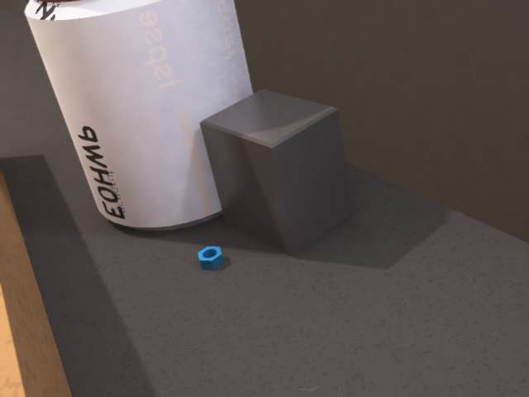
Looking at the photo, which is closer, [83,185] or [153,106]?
[153,106]

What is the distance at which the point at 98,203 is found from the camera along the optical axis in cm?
31.6

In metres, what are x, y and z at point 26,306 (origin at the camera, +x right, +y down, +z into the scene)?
(-0.073, 0.033, 0.201)

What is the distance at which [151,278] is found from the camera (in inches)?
10.97

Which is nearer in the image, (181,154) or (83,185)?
(181,154)

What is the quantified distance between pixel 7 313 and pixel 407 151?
45.5 cm

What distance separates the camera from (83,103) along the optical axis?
0.904 ft

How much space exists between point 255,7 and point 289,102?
1.353 feet

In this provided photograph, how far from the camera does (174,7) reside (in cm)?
25.6

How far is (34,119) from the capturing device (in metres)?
0.466

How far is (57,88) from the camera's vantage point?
0.284 meters

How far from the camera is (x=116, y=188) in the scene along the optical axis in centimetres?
29.5

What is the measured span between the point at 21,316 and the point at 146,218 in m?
0.126

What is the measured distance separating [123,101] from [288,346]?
4.69 inches

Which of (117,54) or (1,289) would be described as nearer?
(1,289)

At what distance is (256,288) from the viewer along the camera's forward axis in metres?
0.260

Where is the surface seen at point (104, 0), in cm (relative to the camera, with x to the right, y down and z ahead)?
(-6.1, -7.5, 25.1)
